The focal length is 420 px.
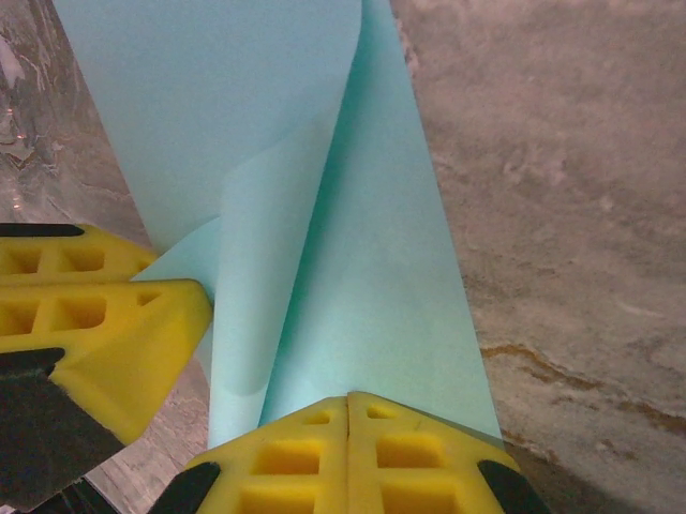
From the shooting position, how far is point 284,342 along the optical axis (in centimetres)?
10.0

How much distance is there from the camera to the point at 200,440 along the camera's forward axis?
0.535ft

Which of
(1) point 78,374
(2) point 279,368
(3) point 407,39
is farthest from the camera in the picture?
(2) point 279,368

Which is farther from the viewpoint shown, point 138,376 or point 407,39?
point 138,376

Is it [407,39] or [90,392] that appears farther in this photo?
[90,392]

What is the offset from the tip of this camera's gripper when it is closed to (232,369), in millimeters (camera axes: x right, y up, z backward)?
(-30, 7, -13)

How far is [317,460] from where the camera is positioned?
7.1cm

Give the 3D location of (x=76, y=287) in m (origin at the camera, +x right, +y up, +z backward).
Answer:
(-0.063, -0.007, -0.098)

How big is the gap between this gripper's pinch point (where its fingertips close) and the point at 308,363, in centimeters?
1.5

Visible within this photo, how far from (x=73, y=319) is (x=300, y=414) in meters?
0.060

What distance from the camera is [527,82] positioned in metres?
0.051

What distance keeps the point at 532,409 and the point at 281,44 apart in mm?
73

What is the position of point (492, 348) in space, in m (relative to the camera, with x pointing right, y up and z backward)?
(0.024, -0.015, -0.066)

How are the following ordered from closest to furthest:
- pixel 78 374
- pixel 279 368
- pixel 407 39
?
1. pixel 407 39
2. pixel 78 374
3. pixel 279 368

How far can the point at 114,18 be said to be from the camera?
0.334ft

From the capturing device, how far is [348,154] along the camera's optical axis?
0.070 m

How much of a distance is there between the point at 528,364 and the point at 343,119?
0.159ft

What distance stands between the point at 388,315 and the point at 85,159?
124mm

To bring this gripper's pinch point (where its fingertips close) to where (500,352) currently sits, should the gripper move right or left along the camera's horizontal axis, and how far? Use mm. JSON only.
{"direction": "right", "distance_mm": 24}

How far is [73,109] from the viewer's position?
5.28 inches

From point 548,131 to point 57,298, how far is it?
103 mm

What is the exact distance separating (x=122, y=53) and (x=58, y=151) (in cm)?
7.2

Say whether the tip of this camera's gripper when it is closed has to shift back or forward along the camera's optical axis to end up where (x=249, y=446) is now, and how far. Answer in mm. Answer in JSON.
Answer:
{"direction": "back", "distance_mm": 24}

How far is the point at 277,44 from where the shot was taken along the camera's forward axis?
7.2cm

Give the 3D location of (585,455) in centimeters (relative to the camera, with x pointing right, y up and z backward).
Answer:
(3.6, -3.0, -6.3)

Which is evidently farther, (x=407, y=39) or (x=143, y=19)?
(x=143, y=19)

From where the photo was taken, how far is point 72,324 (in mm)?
96
